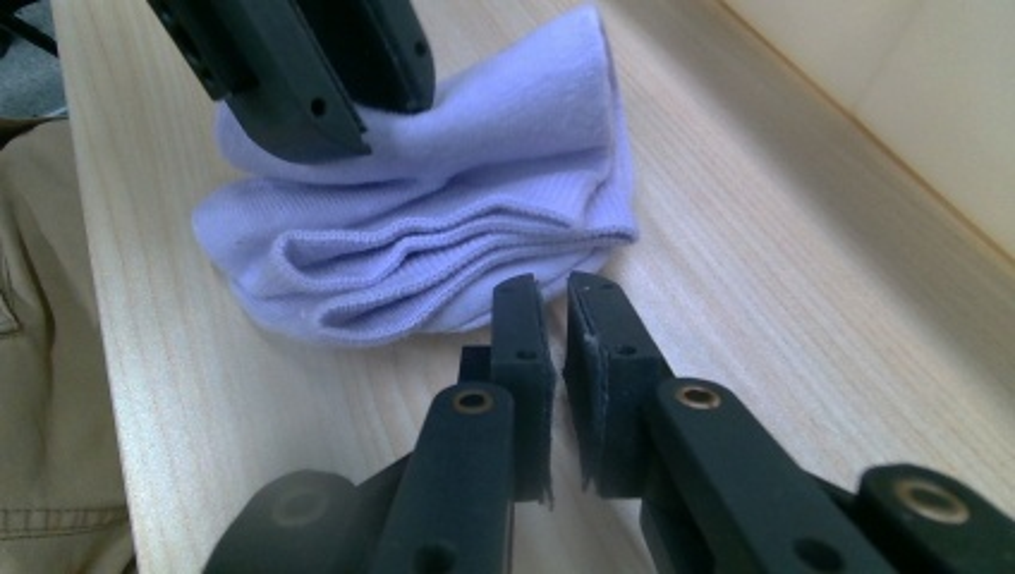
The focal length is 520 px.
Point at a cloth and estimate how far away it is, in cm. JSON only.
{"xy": [420, 266], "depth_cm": 10.3}
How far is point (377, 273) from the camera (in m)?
0.108
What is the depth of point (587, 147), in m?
0.102
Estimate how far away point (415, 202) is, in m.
0.112
